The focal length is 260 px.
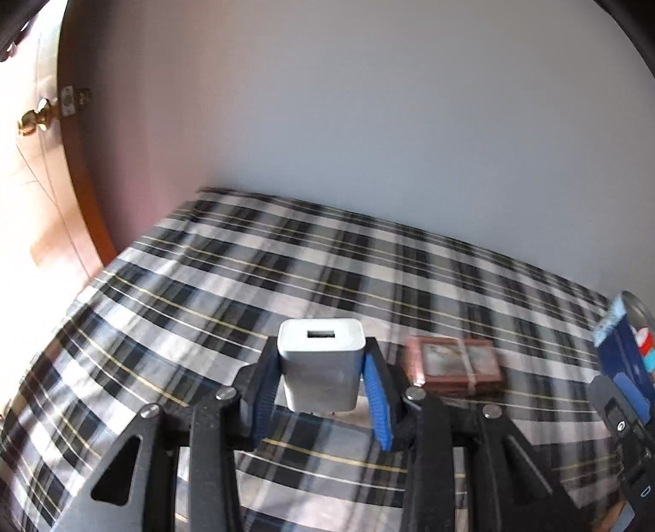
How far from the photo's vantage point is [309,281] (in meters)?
0.231

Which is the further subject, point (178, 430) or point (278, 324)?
point (278, 324)

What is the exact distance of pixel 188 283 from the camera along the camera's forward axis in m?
0.212

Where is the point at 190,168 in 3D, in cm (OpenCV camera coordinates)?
(-22.1, -16.2, 36.3)

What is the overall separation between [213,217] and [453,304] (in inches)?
11.35

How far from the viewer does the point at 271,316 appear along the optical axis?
0.196m

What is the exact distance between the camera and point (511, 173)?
0.833ft

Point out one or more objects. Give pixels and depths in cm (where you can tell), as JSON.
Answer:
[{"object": "checked tablecloth", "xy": [201, 286], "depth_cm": 21.1}, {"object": "white USB charger", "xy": [320, 361], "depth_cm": 10.3}, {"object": "small reddish box", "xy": [454, 365], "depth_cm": 15.6}, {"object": "blue bowl", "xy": [626, 353]}]

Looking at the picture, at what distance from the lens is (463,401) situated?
0.494 ft

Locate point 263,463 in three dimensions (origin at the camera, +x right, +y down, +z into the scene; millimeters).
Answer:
(-35, 110, 112)

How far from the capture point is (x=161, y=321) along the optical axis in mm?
176

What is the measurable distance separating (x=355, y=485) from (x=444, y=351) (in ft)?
0.357

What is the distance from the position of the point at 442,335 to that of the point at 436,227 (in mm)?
179

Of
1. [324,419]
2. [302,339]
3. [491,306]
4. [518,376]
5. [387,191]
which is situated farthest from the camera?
[387,191]

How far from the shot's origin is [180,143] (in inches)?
13.31

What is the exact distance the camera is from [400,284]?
0.794 feet

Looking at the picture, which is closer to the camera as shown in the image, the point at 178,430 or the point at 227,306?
the point at 178,430

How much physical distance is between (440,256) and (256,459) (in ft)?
0.895
